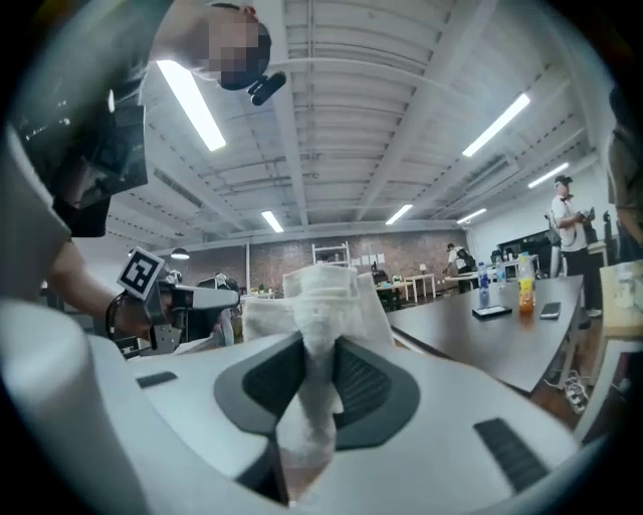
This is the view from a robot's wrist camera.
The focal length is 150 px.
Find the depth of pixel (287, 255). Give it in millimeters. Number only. 4732
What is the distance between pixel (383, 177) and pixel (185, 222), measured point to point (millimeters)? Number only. 5398
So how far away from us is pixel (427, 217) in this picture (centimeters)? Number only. 459
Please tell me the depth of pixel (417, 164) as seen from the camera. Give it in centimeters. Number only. 249
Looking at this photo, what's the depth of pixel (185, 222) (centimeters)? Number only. 362
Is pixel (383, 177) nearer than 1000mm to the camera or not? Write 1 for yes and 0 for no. 0
